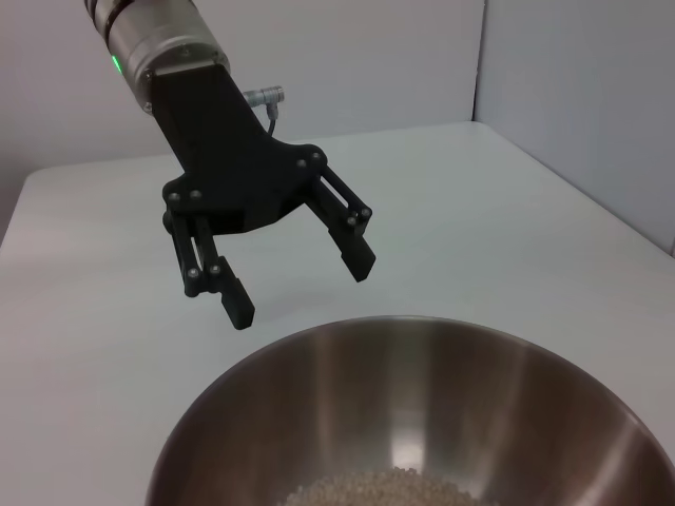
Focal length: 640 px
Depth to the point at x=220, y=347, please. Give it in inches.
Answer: 18.8 in
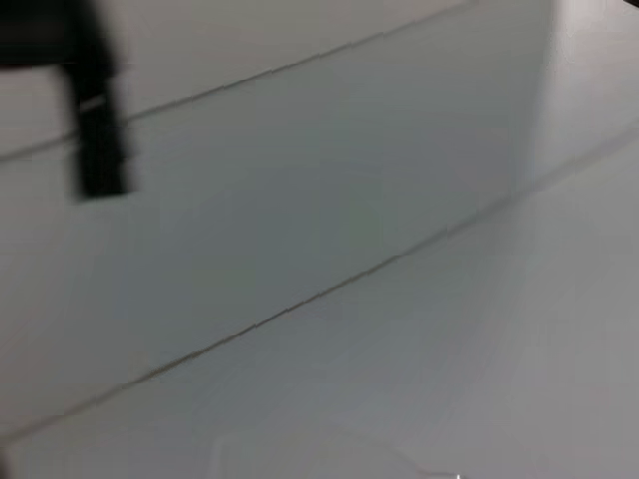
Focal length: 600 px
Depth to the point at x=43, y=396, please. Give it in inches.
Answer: 20.9 in
